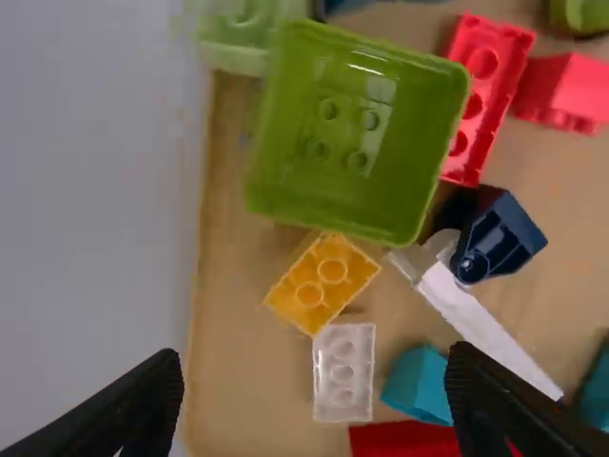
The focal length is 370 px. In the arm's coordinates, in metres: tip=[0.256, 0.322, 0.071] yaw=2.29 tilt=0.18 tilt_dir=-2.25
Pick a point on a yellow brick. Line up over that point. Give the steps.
Yellow brick: at (324, 282)
Going straight down, the gripper lands at: (318, 262)
Error right in the picture ≈ 0.003 m
Error up in the picture ≈ -0.009 m
Picture right, in the arm's axes = (cos(yaw), sin(yaw)) = (cos(2.29), sin(2.29)) = (-0.659, 0.752)
Picture up, in the arm's axes = (-sin(yaw), cos(yaw)) = (-0.752, -0.659)
Move = error right × picture right + error up × picture up = 0.003 × (-0.659, 0.752) + (-0.009) × (-0.752, -0.659) = (0.005, 0.008) m
Goal = tip + move = (0.256, 0.322) + (0.005, 0.008) = (0.261, 0.330) m
Distance to move = √(0.005² + 0.008²) = 0.009 m
Lined up already (within 0.02 m)? 0.009 < 0.02, so yes
